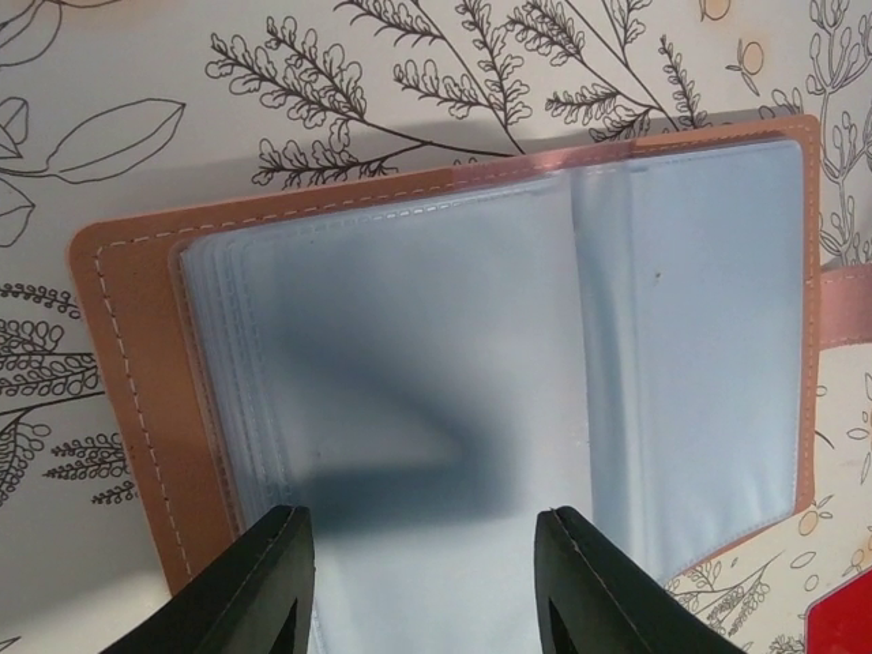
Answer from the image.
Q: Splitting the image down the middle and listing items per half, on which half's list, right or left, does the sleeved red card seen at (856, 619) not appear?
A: left
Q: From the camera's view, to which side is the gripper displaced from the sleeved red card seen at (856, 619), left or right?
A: left
